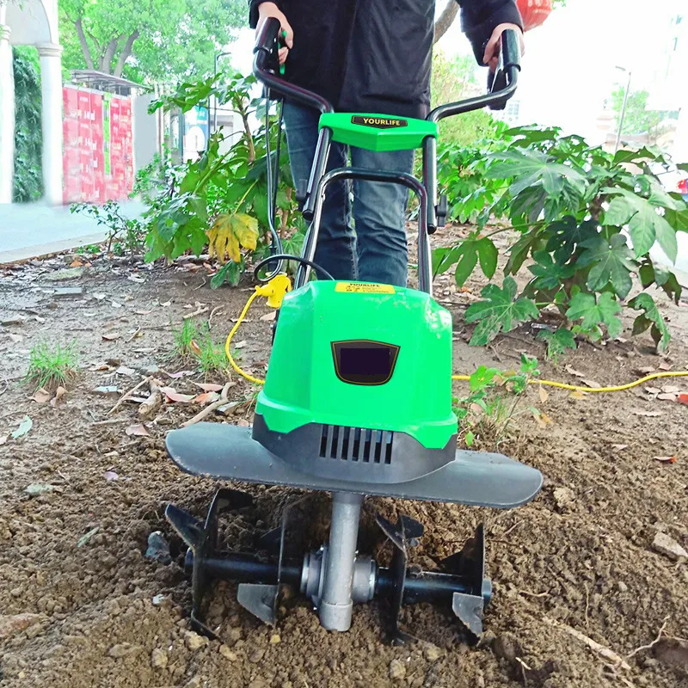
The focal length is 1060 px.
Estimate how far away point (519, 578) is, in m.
1.91
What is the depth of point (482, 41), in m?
2.18
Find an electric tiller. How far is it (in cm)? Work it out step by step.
Pixel: (355, 402)
Edge pixels: (334, 629), (381, 118)
Size in pixels = sqrt((381 - 334)**2 + (629 - 118)**2) = 513 px
Actual size ~ 81.7 cm
Distance from the camera = focal length * actual size / size in pixels = 1060 * 81.7 / 513 = 168.8 cm
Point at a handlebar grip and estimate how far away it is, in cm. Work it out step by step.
Pixel: (267, 38)
Edge pixels: (261, 61), (274, 17)
Size in pixels = sqrt((274 - 261)**2 + (61 - 17)**2) = 46 px
Actual size ~ 8.8 cm
Distance from the camera = focal length * actual size / size in pixels = 1060 * 8.8 / 46 = 202.8 cm
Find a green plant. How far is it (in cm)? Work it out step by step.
Pixel: (223, 187)
Edge pixels: (212, 285), (238, 74)
Size in pixels = sqrt((238 - 212)**2 + (285 - 74)**2) = 213 px
Actual size ~ 68.6 cm
Distance from the camera = focal length * actual size / size in pixels = 1060 * 68.6 / 213 = 341.4 cm
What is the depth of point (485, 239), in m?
3.09
